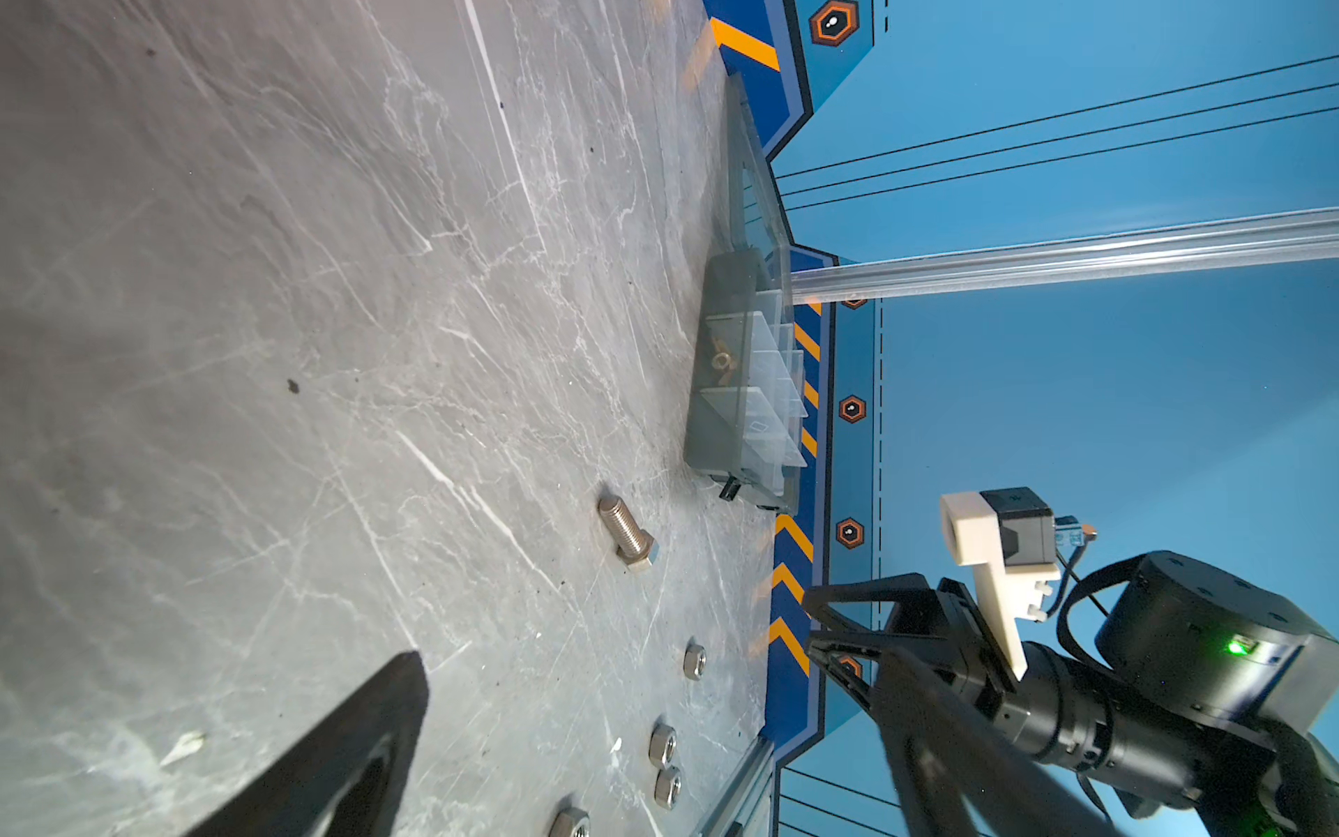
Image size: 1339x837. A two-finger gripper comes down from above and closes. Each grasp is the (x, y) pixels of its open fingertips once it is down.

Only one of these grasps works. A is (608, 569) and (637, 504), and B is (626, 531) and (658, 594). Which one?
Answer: A

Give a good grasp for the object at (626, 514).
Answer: [[608, 559], [634, 505]]

